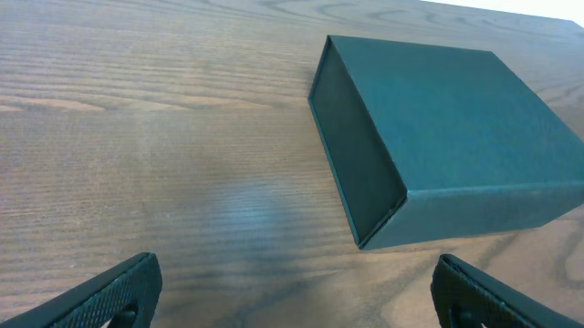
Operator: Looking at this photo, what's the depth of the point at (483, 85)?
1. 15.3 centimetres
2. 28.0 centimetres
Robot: 2.
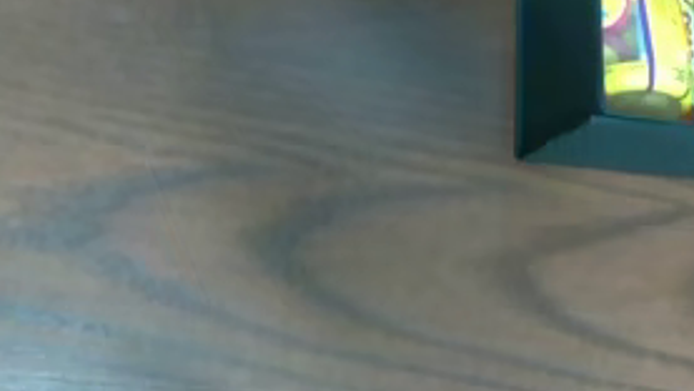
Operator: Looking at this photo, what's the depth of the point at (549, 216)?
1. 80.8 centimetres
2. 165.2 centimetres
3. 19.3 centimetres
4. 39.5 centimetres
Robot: 4.
